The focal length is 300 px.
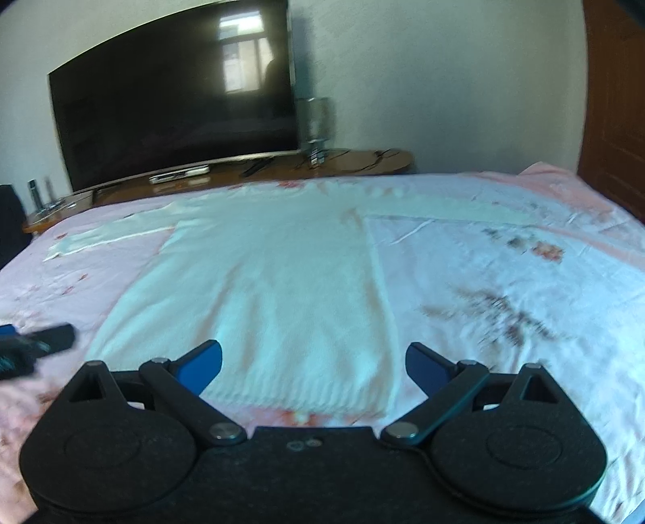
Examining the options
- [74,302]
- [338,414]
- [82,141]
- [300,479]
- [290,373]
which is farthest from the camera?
[82,141]

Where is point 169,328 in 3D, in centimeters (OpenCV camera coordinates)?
(-14.1, 5.2, 26.3)

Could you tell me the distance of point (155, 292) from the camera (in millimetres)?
321

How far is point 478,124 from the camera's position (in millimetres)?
1229

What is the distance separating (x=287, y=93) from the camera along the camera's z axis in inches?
37.58

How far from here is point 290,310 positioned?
0.279 meters

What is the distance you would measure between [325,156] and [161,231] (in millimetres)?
902

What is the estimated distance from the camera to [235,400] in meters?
0.199

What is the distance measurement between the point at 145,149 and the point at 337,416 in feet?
4.150

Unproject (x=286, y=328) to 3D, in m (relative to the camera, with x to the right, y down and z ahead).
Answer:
(-0.025, 0.047, 0.260)

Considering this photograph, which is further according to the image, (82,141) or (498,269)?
(82,141)

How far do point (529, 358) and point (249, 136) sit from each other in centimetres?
112.2

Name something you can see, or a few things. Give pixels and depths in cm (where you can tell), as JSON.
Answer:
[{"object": "glass vase", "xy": [317, 129]}, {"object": "wooden cabinet", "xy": [355, 159], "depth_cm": 117.3}]

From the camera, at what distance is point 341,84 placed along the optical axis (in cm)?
114.9

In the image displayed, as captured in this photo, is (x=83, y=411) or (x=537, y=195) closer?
(x=83, y=411)

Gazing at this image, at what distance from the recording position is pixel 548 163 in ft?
4.243

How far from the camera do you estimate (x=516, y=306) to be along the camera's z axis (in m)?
0.282

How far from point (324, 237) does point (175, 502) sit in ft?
1.260
